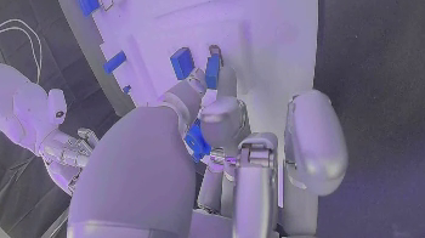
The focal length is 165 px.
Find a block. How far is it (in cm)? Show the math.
Position in the image: (181, 63)
Endpoints: (172, 67), (194, 59)
Span in the image = sqrt((194 - 172)^2 + (67 - 59)^2) = 23 px
Physical span ≈ 2.2 cm
Distance from the camera = focal length * physical span / span in the image = 165 * 2.2 / 23 = 15.8 cm
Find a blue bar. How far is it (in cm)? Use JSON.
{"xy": [115, 63], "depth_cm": 24.3}
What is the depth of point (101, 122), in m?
1.179
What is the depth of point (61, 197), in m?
0.934
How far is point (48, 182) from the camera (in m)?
0.834
